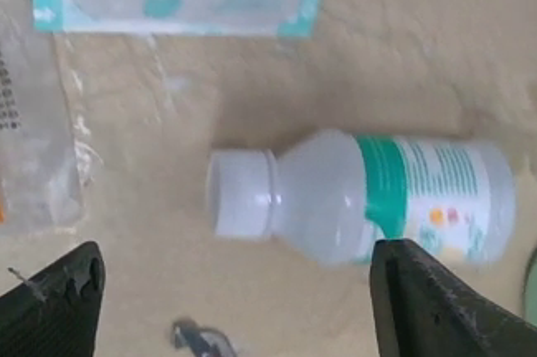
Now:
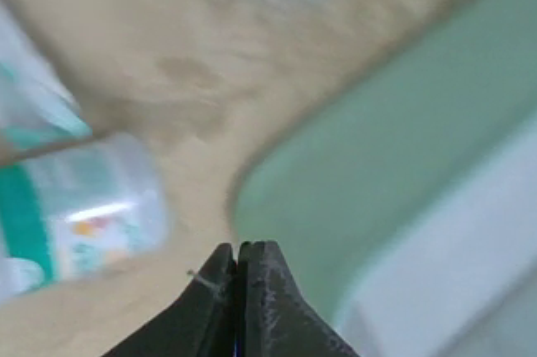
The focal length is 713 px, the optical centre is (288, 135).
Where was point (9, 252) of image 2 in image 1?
[366, 216]
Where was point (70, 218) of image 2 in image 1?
[430, 203]
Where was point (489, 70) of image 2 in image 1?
out of view
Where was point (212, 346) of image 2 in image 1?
on the gripper
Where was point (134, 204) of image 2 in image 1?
[488, 212]
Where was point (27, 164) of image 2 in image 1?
[399, 140]
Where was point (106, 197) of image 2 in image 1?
[467, 195]
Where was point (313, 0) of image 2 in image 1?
out of view
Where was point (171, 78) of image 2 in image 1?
[534, 105]
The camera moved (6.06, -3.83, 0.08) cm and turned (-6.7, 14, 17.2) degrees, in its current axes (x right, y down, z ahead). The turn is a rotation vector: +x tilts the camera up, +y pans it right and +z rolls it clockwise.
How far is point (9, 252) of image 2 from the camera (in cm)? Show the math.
Same point in image 1: (366, 216)
Lens distortion: small
With the camera's turn undone = (366, 216) rotated by (6.7, -14, -17.2) degrees = (201, 133)
Disparity in x = 201 - 9 = 192 px
Pixels from centre = 201 - 288 = -87 px
Depth = (focal length * move right - pixels from centre * move ahead) / disparity = (713 * 6.06 - (-87) * 0.08) / 192 = (4320.78 - (-6.96)) / 192 = 4327.74 / 192 = 22.5 cm
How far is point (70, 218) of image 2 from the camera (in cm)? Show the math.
Same point in image 1: (430, 203)
Lens distortion: small
With the camera's turn undone = (430, 203) rotated by (6.7, -14, -17.2) degrees = (257, 101)
Disparity in x = 257 - 70 = 187 px
Pixels from centre = 257 - 288 = -31 px
Depth = (focal length * move right - pixels from centre * move ahead) / disparity = (713 * 6.06 - (-31) * 0.08) / 187 = (4320.78 - (-2.48)) / 187 = 4323.26 / 187 = 23.1 cm
